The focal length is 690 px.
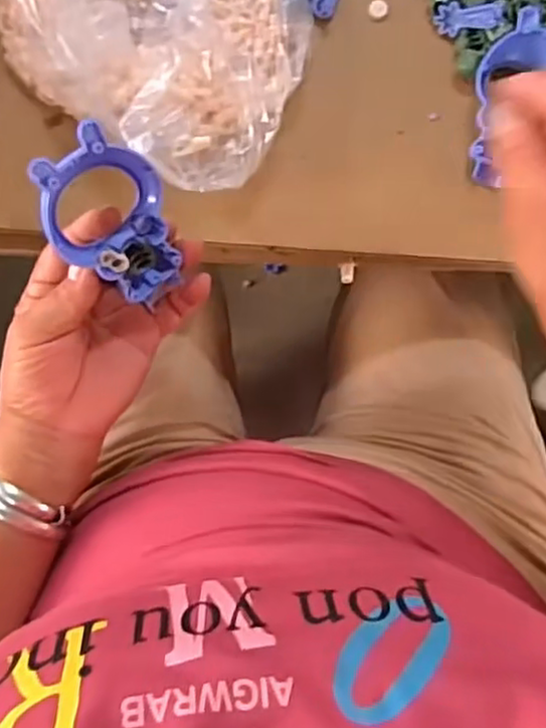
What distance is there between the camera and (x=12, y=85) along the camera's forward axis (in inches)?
16.74

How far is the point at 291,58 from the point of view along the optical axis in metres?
0.42

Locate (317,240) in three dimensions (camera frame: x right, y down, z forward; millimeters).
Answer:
(28, -80, 441)

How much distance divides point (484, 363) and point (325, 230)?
5.71 inches

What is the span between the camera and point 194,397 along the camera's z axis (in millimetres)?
485

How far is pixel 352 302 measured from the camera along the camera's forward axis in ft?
1.86

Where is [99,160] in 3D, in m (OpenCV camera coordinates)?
(-0.082, -0.096, 0.314)

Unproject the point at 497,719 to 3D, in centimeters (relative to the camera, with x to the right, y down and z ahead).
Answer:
(6.6, 10.5, 21.6)

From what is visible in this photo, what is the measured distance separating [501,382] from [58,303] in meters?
0.29

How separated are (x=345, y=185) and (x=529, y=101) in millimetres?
162

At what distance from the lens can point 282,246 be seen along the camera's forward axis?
44.0 cm

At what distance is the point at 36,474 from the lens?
14.04 inches

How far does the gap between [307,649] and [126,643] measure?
0.204 ft

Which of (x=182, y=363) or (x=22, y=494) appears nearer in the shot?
(x=22, y=494)

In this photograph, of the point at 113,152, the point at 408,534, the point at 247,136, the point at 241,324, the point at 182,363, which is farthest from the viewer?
the point at 241,324

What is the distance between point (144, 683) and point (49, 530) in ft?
0.53

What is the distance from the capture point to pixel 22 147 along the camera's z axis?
435 millimetres

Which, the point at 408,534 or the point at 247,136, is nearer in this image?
the point at 408,534

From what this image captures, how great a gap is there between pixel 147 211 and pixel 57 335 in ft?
0.26

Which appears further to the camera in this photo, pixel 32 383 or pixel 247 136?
pixel 247 136

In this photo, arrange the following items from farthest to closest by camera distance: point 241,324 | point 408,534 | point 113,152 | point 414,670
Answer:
1. point 241,324
2. point 408,534
3. point 113,152
4. point 414,670

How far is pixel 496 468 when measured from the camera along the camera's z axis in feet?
1.47

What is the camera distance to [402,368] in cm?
49.5
